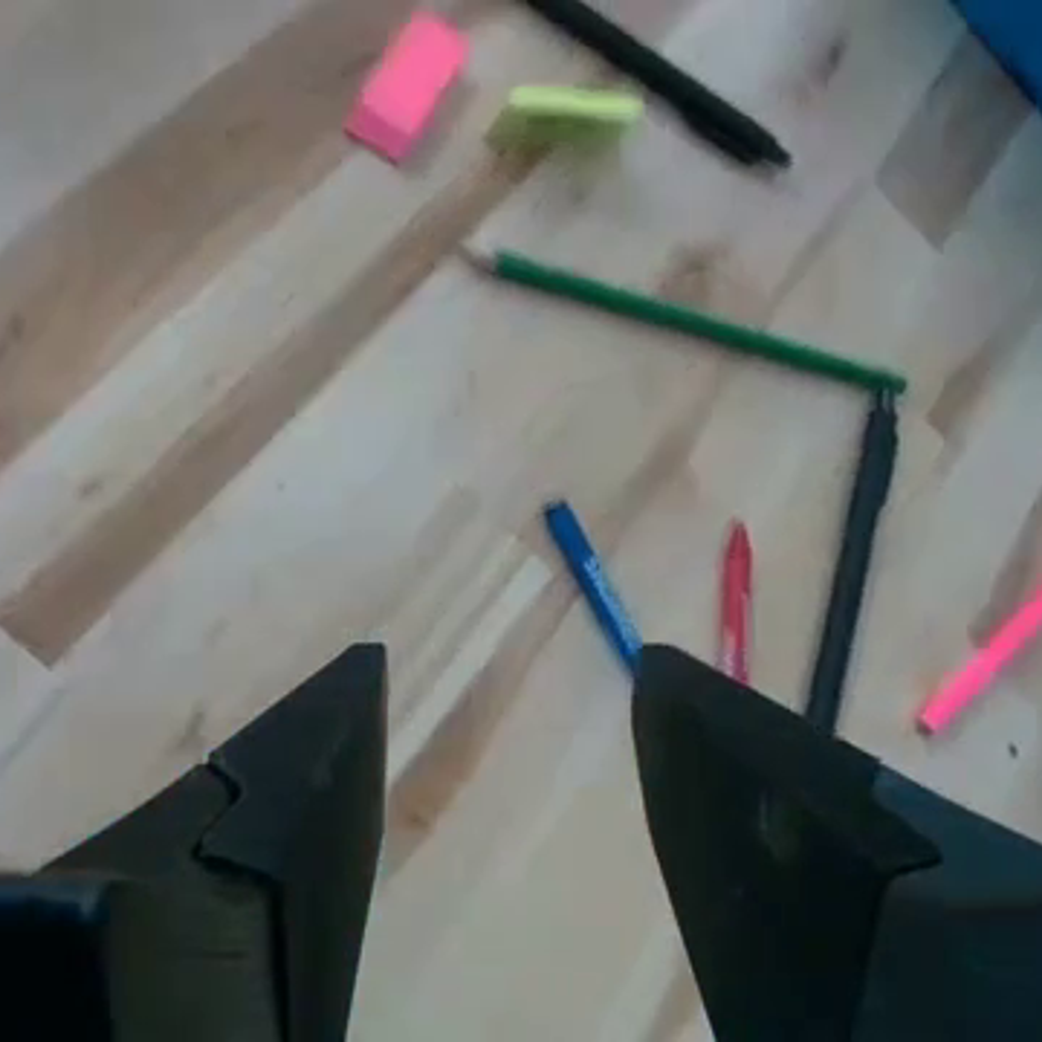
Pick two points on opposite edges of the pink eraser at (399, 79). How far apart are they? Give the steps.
True size ≈ 2.3 cm
Edge pixels: (376, 65), (438, 103)
Size in the image = √((438 - 376)² + (103 - 65)²) = 73 px
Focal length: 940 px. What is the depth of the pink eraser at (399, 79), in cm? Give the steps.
Distance from the camera = focal length × true size / size in the image = 940 × 2.3 / 73 = 29.6 cm
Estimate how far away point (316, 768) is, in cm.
7.3
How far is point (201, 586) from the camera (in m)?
0.25
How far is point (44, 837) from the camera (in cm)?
23.1
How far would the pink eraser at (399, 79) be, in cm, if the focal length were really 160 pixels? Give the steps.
Distance from the camera = focal length × true size / size in the image = 160 × 2.3 / 73 = 5.0 cm
